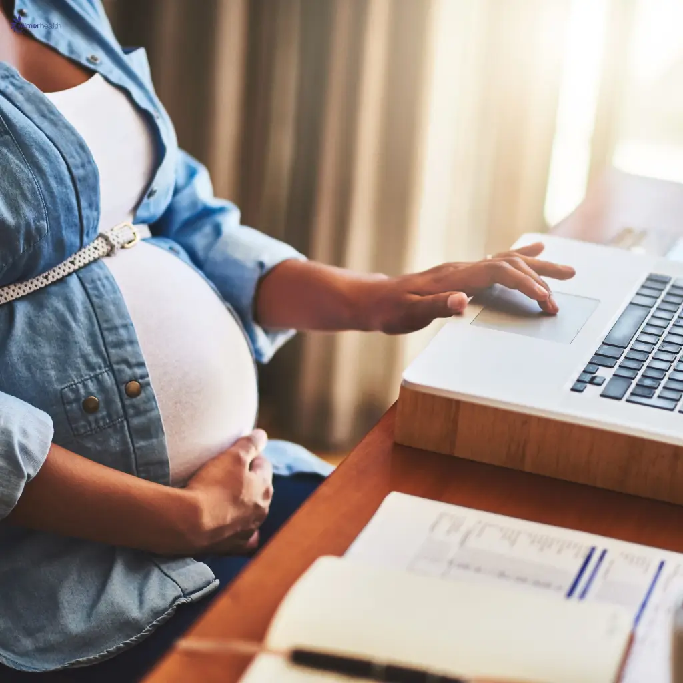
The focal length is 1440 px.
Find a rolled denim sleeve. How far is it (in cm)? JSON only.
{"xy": [223, 249], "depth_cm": 162.5}
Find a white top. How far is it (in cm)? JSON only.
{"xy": [166, 292], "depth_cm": 148.0}
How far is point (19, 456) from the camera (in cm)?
125.1
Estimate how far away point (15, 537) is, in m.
1.367
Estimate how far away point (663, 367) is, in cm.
122.6
